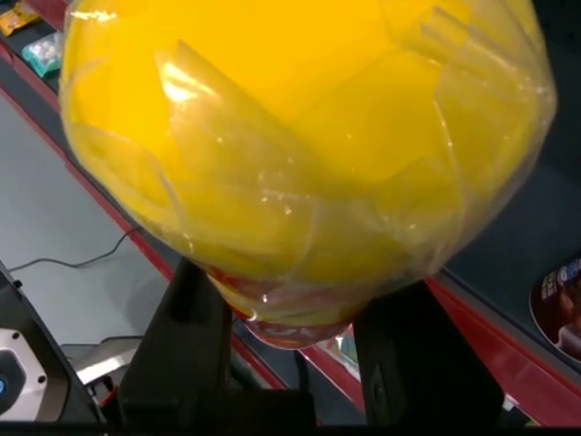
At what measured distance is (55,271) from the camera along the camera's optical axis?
1235 millimetres

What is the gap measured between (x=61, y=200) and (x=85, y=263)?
0.271 metres

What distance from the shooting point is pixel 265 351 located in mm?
1016

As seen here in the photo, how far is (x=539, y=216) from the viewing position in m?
0.310

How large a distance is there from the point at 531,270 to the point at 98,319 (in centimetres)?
119.0

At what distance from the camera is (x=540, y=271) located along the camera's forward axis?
0.287m

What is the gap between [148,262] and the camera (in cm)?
122.5

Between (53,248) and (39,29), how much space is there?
0.669 metres

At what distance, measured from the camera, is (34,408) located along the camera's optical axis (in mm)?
368

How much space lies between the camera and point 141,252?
4.067 feet

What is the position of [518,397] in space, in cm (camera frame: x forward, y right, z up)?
(27.3, 14.7, -11.7)

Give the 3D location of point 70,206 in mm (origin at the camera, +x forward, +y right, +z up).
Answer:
(1324, -765, 39)

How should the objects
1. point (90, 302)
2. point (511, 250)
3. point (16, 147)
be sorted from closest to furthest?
point (511, 250) < point (90, 302) < point (16, 147)

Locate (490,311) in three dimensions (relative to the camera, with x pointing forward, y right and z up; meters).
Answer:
(0.271, 0.129, -0.061)

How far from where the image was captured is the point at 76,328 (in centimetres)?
116.0

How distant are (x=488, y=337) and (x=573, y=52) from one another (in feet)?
1.019

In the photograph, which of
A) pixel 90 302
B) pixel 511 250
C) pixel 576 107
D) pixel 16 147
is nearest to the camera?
pixel 511 250

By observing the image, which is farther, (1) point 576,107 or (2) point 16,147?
(2) point 16,147

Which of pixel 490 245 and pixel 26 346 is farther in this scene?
pixel 26 346

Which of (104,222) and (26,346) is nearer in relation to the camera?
(26,346)

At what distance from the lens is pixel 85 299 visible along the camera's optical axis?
3.922 feet

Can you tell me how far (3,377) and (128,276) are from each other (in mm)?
861

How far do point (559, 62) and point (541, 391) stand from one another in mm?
310
